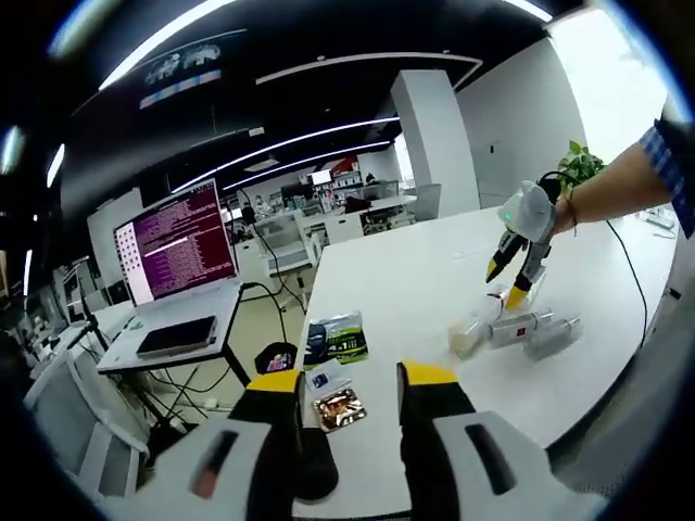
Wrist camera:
1. Give the depth of the spot at pixel (x=355, y=225) relative to the camera. [m]
2.57 metres
2. farther from camera: the spot at pixel (x=452, y=193) or the spot at pixel (x=203, y=398)?
The spot at pixel (x=452, y=193)
3. Report the depth value at the spot at pixel (x=277, y=392). [m]
0.08 metres
4. When you look at this picture and think about how far things are from the camera, which would you say is nearer, the spot at pixel (x=491, y=179) or the spot at pixel (x=453, y=413)?
The spot at pixel (x=453, y=413)
